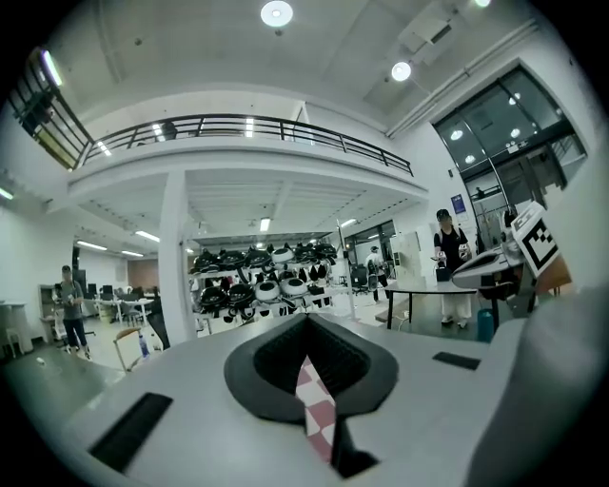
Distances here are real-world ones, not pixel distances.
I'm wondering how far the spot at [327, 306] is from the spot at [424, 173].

14.9 ft

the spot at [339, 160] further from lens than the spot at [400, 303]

no

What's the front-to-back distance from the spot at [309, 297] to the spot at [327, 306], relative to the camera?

2.3 ft

